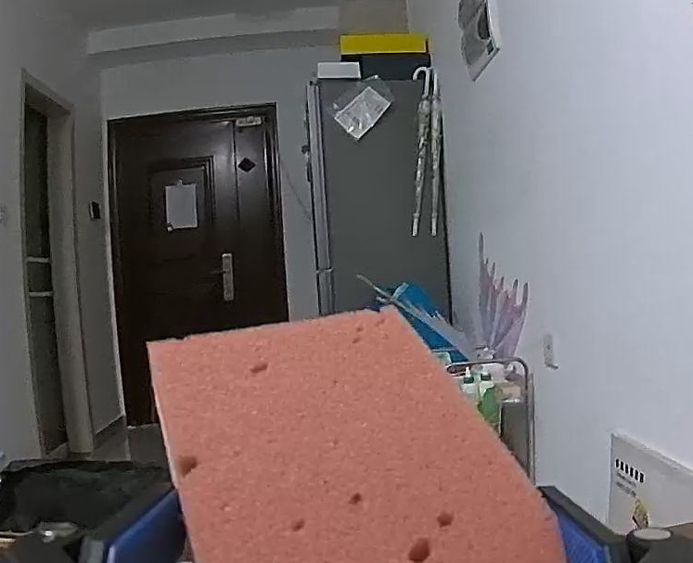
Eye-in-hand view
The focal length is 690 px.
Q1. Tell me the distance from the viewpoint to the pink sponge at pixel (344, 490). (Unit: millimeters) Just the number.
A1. 122

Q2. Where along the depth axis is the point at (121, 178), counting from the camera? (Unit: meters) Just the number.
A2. 4.577

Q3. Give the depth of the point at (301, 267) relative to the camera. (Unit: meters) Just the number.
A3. 4.661

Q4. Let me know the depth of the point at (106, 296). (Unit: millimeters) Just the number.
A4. 4461

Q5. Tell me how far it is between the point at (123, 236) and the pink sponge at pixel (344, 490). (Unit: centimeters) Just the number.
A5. 471.9

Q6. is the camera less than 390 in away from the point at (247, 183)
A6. yes

